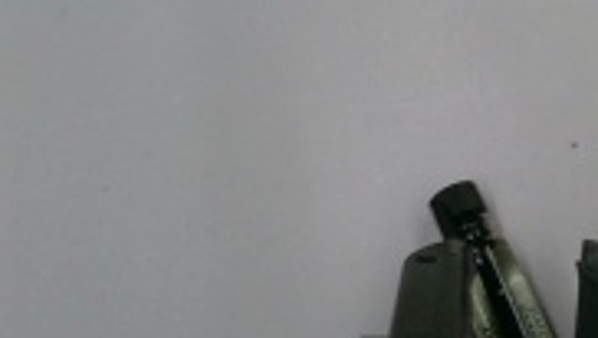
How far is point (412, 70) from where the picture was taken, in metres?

Maybe 0.132 metres.

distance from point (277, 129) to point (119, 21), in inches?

Somewhere around 1.6 inches.

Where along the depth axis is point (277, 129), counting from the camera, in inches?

Its depth is about 5.2 inches.

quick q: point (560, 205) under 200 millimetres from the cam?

Yes

